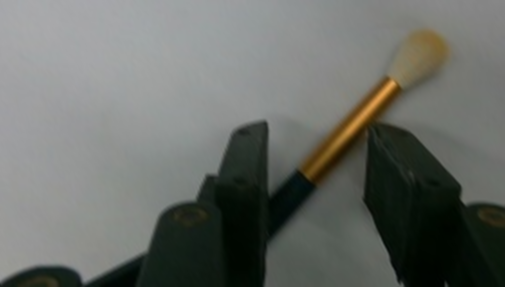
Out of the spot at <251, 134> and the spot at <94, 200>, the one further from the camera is the spot at <94, 200>.
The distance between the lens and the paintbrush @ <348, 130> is 10.6 cm.
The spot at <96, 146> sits 11.7 cm from the camera.
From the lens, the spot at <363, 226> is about 11.1 cm away.
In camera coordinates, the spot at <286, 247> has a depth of 11.3 cm.
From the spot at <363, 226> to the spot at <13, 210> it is 10.2 cm.
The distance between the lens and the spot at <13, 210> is 12.1 cm.
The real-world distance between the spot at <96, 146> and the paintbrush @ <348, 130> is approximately 7.2 cm.
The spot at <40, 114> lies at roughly 11.8 cm from the camera.
